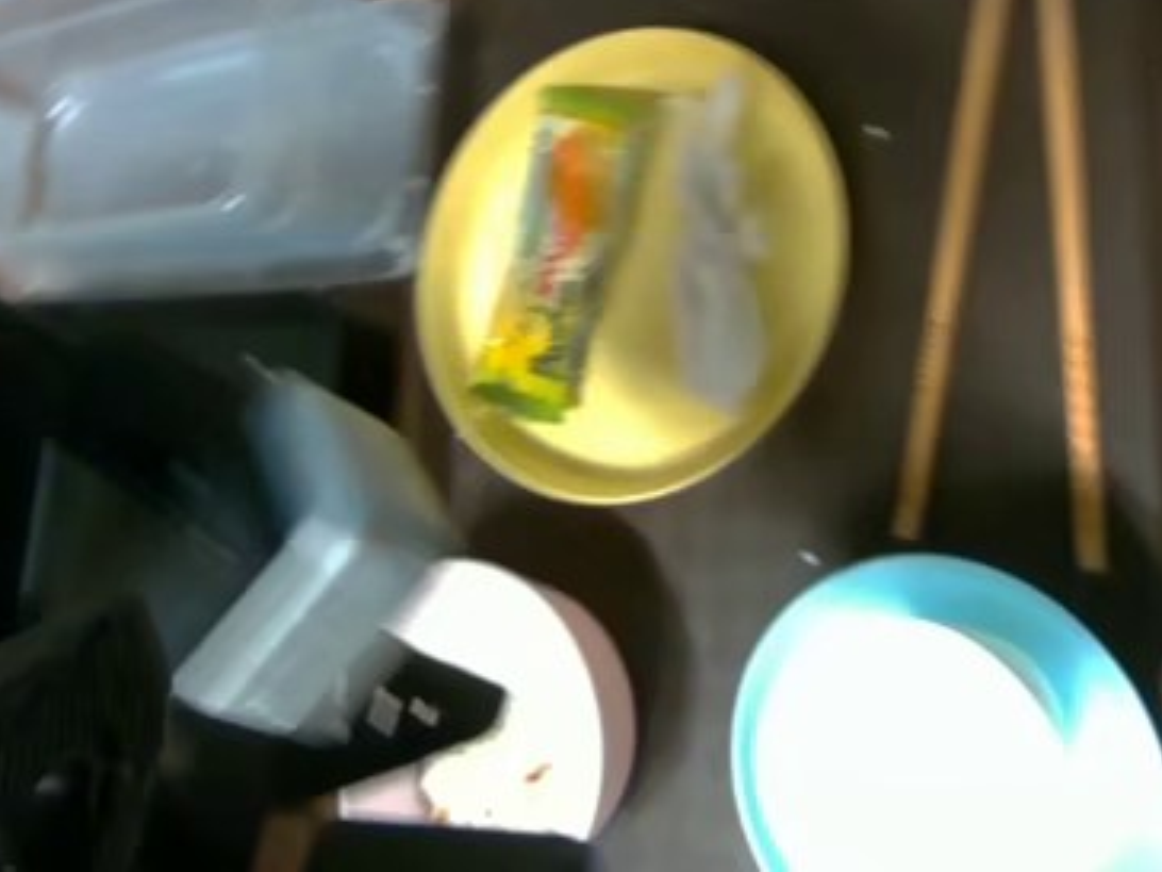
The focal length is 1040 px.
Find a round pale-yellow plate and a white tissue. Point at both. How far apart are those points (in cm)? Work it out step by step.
Round pale-yellow plate: at (643, 439), depth ≈ 39.7 cm
White tissue: at (723, 333), depth ≈ 36.7 cm
Gap in the image plane ≈ 5.0 cm
Depth gap = 39.7 - 36.7 = 3.0 cm
Total distance = √(gap in the image plane² + depth gap²) = √(5.0² + 3.0²) = 5.8 cm
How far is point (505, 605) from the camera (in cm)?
37.1
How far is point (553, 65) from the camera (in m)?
0.429
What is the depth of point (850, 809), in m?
0.275
